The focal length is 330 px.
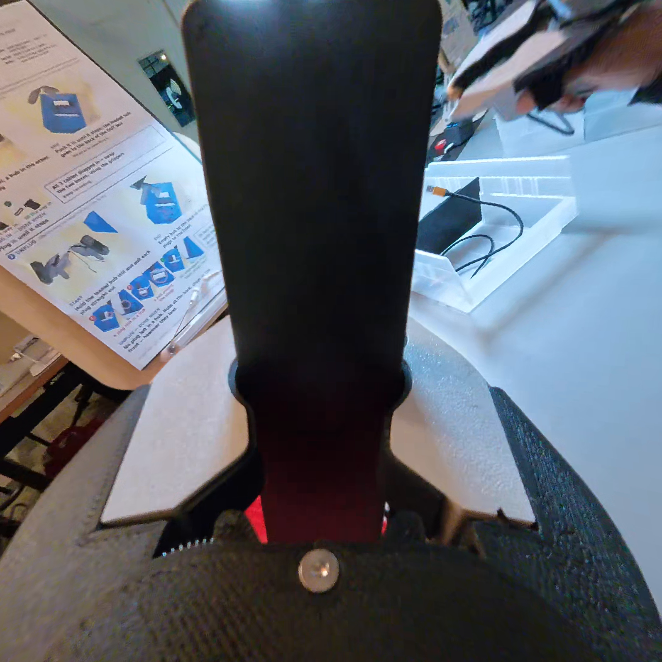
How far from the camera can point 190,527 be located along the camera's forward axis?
62 millimetres

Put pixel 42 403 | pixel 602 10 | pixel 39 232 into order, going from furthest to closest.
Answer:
pixel 42 403, pixel 39 232, pixel 602 10

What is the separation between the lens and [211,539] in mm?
66

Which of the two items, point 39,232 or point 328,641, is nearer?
point 328,641

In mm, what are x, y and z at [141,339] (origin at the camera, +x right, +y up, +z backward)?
(-241, -13, -415)

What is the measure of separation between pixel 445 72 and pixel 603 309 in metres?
0.872

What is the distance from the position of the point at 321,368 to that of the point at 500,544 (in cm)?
5.1

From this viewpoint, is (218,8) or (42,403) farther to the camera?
(42,403)

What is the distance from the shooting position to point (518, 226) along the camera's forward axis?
54.2 centimetres

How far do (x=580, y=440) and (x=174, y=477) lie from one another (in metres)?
0.346

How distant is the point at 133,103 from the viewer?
18.76 inches

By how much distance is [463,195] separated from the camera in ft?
1.799

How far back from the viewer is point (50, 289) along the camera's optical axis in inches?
14.83

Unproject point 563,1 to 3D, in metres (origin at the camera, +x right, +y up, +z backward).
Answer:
(0.186, 0.264, -0.286)

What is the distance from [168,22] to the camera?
439.3 cm

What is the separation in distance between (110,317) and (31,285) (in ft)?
0.272

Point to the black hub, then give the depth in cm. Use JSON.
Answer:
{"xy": [311, 167], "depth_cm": 6.6}

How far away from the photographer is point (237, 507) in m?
0.071
